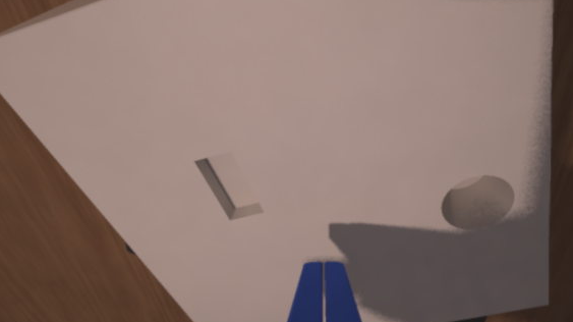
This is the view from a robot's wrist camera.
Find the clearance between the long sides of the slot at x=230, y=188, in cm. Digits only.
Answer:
1.4
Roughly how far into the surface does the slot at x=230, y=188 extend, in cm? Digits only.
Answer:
0.7
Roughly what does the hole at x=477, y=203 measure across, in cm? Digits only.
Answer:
2.8
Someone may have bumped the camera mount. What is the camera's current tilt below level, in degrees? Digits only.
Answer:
54
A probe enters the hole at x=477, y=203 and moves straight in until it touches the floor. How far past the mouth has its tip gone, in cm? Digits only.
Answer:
2.6
